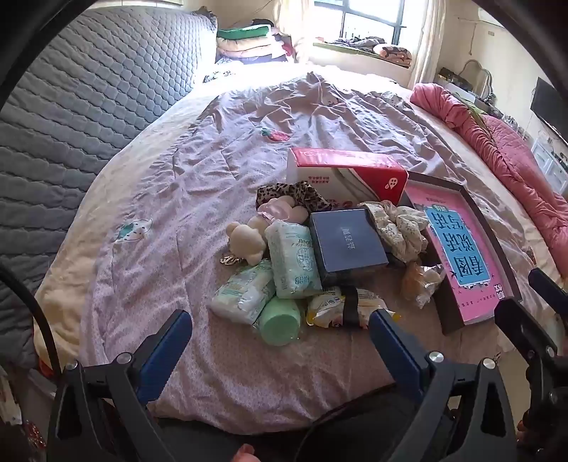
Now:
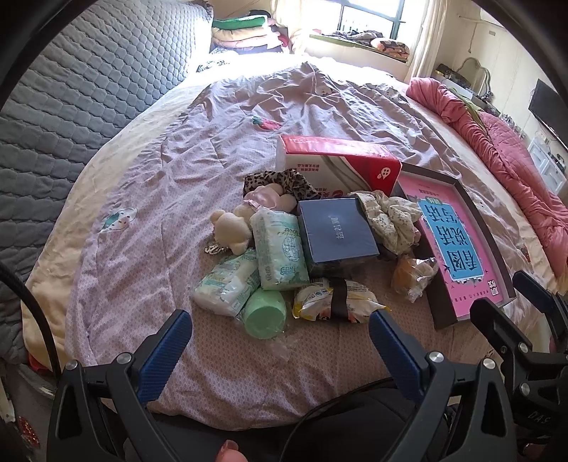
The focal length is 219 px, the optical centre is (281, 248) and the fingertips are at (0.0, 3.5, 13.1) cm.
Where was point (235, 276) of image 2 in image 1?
[252, 286]
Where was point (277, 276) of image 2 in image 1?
[292, 285]
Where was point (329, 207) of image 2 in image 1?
[340, 218]
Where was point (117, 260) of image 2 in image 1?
[133, 270]
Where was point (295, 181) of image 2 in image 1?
[307, 193]
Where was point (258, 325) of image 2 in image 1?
[274, 333]
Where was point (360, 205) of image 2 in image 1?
[369, 216]
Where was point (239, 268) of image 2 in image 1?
[255, 278]
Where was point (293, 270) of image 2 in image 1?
[307, 280]
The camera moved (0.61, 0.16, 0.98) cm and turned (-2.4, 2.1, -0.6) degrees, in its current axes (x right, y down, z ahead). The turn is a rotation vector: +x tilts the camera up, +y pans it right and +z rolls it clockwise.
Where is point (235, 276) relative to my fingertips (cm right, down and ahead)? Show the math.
Match in image 1: (252, 286)
Lens distortion: small
Without the rotation = (252, 286) rotated by (2.4, -2.1, 0.6) degrees = (244, 276)
Shift in x = 244 − 235 = 9 px, too small to triangulate
Estimated depth ≈ 20.2 cm
Right of the camera ≈ -4.4 cm
Down from the camera ≈ 2.6 cm
From the fingertips = (right, down, depth) − fingertips = (-4.4, 2.6, 20.2) − (0.0, 3.5, 13.1) = (-4.4, -0.9, 7.1) cm
Would the fingertips close on that exact spot? no
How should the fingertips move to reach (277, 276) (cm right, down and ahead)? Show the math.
Match in image 1: (292, 285)
Lens distortion: small
Without the rotation = (292, 285) rotated by (2.4, -2.1, 0.6) degrees = (284, 276)
Shift in x = 284 − 277 = 7 px, too small to triangulate
Estimated depth ≈ 19.4 cm
Right of the camera = (x − centre x) × depth / focal length = (277 − 281) × 19.4 / 219 = -0.4 cm
Down from the camera = (y − centre y) × depth / focal length = (276 − 248) × 19.4 / 219 = 2.5 cm
From the fingertips = (right, down, depth) − fingertips = (-0.4, 2.5, 19.4) − (0.0, 3.5, 13.1) = (-0.4, -1.0, 6.3) cm
Would the fingertips close on that exact spot? no
